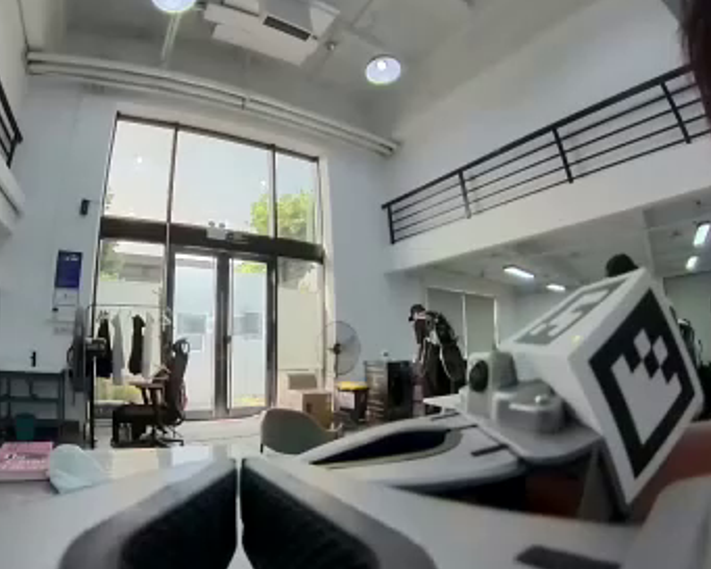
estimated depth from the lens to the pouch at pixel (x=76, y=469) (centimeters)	48
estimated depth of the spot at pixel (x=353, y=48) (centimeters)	459
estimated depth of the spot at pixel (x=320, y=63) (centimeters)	474
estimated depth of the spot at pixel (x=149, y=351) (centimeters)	287
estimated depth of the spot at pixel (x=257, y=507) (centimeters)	9
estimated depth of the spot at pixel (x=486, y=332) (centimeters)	623
